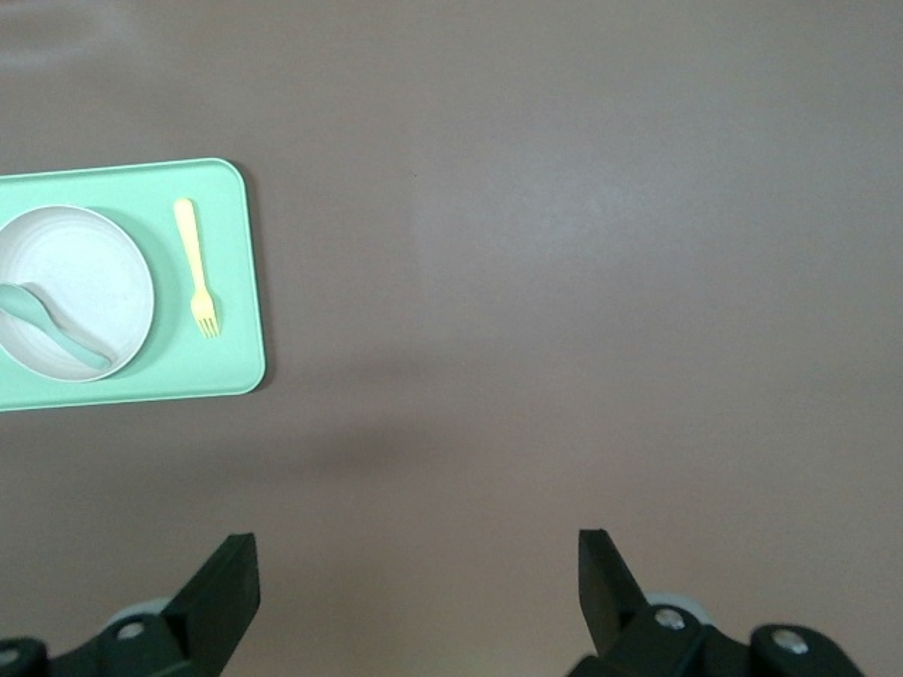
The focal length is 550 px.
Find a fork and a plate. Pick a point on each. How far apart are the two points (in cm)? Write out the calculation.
Fork: at (195, 267), depth ≈ 61.6 cm
Plate: at (85, 260), depth ≈ 61.9 cm
Offset across the image ≈ 12.9 cm
Depth offset = 61.9 - 61.6 = 0.3 cm
Distance = √(offset across the image² + depth offset²) = √(12.9² + 0.3²) = 12.9 cm
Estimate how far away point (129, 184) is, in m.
0.609
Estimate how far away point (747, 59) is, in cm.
57.5
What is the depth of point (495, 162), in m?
0.597
